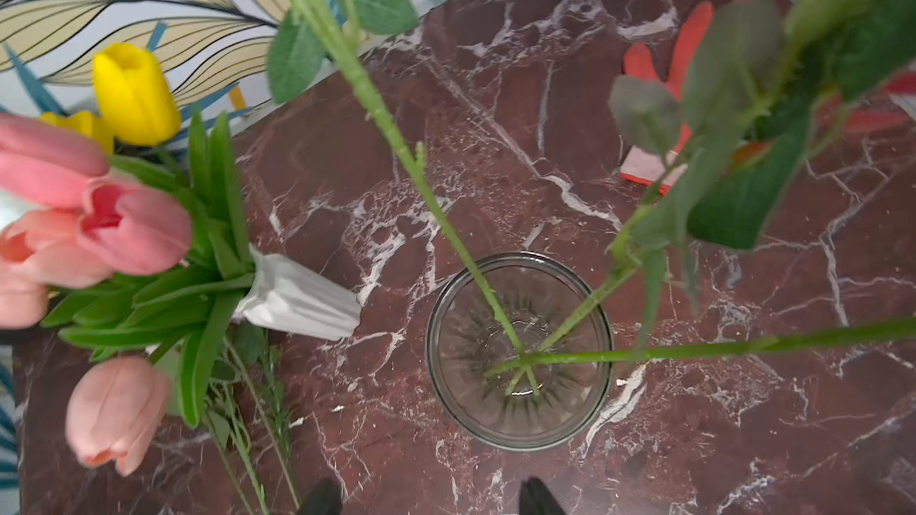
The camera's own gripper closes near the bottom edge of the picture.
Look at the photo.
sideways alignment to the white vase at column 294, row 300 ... 0.115 meters to the left
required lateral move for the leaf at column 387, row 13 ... left
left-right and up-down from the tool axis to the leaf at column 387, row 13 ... 0.016 meters to the left and 0.104 meters up
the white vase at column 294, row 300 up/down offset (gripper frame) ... 0.080 meters down
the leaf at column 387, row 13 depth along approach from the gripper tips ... 0.108 meters
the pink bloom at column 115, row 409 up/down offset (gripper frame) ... 0.033 meters down
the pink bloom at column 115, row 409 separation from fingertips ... 0.149 meters
